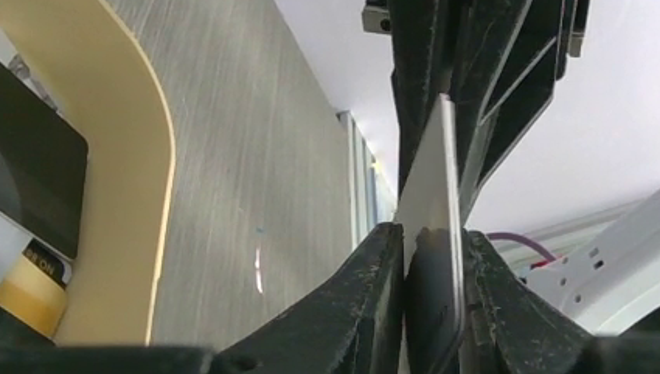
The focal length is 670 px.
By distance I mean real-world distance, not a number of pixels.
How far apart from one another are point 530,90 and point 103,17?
5.71 inches

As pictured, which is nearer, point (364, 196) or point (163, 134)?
point (163, 134)

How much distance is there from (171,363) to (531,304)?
0.067 m

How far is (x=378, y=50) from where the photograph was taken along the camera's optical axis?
0.666 metres

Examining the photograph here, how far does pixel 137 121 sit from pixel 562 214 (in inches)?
26.96

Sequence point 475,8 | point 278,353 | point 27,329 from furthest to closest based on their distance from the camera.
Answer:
point 27,329 → point 475,8 → point 278,353

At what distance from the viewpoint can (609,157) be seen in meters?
0.757

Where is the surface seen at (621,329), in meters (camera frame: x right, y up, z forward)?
(0.198, -0.097, 0.435)

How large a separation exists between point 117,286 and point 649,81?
24.88 inches

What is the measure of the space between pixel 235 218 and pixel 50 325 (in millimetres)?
178

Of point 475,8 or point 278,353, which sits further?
point 475,8

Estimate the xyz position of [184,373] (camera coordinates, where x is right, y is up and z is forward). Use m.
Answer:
(-0.007, -0.009, 0.035)

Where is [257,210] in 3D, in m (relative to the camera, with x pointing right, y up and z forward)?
(-0.042, -0.014, 0.421)

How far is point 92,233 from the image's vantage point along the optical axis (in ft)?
0.774

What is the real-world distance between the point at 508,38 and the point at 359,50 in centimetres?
50.6

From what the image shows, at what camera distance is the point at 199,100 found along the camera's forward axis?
388mm

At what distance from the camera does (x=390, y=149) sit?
774 mm

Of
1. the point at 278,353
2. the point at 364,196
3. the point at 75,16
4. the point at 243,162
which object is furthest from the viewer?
the point at 364,196

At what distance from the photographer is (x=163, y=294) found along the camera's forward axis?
301 millimetres

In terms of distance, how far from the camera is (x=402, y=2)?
0.174 meters

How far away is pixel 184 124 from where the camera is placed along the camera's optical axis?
1.190 feet

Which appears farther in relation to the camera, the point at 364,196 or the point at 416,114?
the point at 364,196

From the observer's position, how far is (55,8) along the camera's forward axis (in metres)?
0.231
